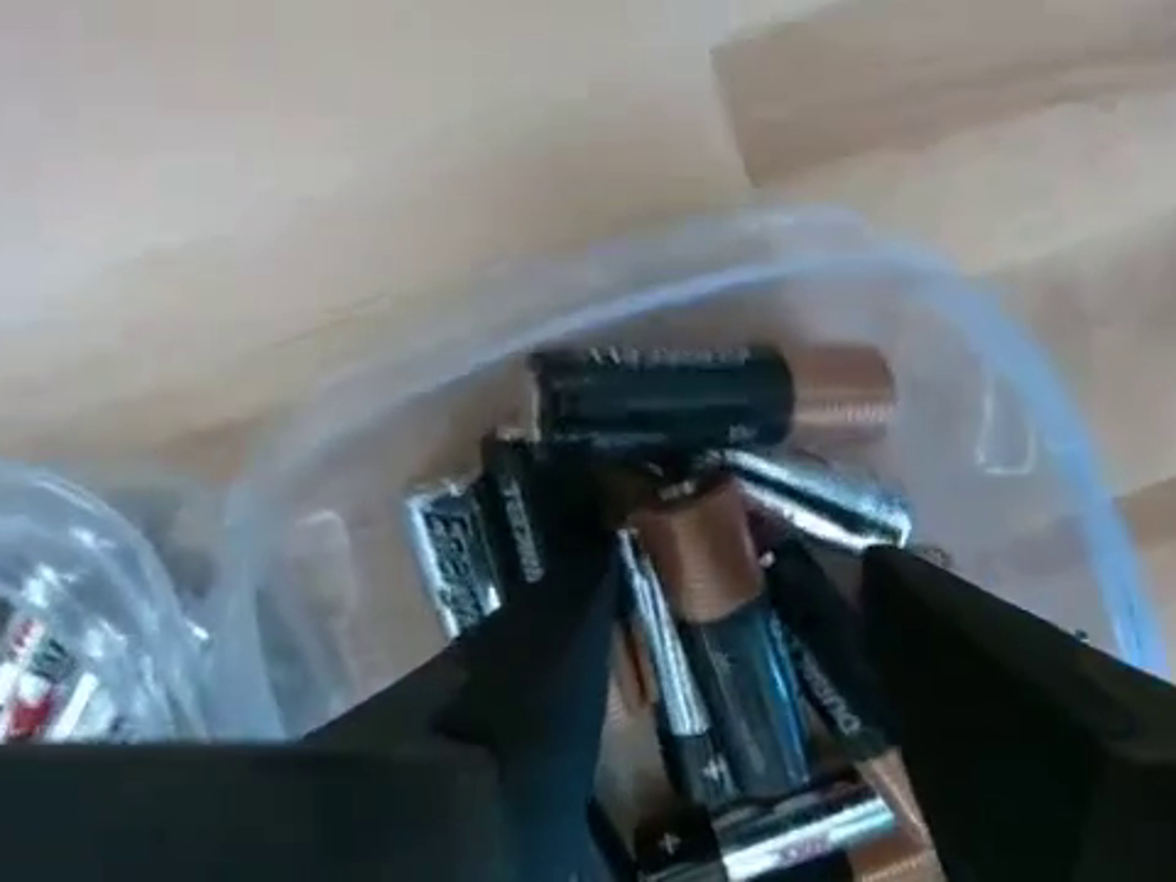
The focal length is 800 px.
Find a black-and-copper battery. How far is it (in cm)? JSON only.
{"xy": [625, 400], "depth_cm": 11.4}
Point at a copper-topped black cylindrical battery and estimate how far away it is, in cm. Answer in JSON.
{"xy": [692, 527], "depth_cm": 11.4}
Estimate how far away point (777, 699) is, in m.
0.12
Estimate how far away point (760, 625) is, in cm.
11.9
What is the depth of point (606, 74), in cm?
12.8
